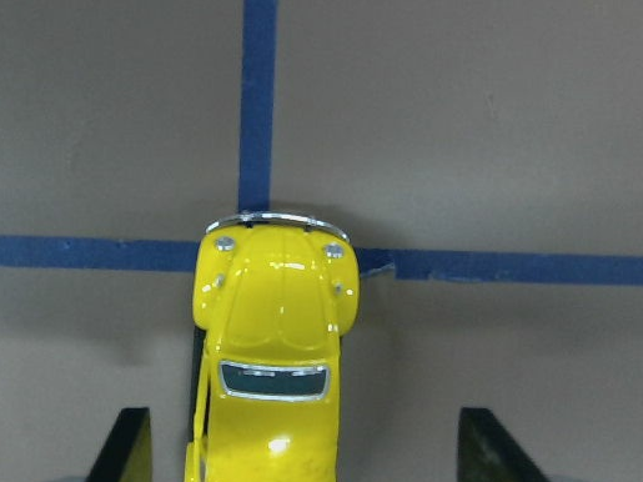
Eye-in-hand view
<question>Report fingertip-to-yellow beetle car range.</question>
<answer>Around 0.045 meters</answer>
